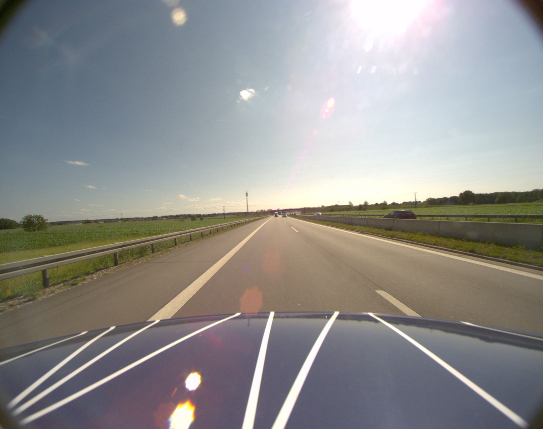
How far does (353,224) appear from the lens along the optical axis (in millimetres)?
18924

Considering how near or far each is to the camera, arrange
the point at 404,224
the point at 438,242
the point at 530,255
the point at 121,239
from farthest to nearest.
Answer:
1. the point at 121,239
2. the point at 404,224
3. the point at 438,242
4. the point at 530,255

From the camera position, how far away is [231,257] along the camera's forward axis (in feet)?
25.2

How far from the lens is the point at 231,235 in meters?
15.5

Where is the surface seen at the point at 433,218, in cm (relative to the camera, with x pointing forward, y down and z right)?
(1801, 15, 1523)

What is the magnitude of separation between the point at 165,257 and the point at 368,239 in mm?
10649

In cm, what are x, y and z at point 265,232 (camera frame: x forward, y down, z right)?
(1708, 143, -64)

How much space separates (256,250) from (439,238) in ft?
28.1

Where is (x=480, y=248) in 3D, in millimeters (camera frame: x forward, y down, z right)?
(6890, 1141, 7508)

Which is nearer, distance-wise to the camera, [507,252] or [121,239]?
[507,252]

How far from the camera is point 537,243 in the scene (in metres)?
5.75

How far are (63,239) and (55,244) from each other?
8.00m

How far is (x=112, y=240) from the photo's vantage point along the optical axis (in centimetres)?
3742

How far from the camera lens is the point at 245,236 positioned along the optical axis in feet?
48.7

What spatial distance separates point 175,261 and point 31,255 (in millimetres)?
33202

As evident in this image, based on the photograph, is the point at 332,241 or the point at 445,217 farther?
the point at 445,217

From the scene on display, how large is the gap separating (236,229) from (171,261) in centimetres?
1453

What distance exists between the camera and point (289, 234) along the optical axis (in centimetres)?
1534

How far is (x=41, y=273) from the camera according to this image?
420 centimetres

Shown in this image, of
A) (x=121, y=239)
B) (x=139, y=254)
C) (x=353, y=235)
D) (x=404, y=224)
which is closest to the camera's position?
(x=404, y=224)

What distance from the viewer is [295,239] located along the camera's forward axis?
1189cm

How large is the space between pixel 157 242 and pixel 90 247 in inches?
1186

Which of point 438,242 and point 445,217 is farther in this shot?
point 445,217
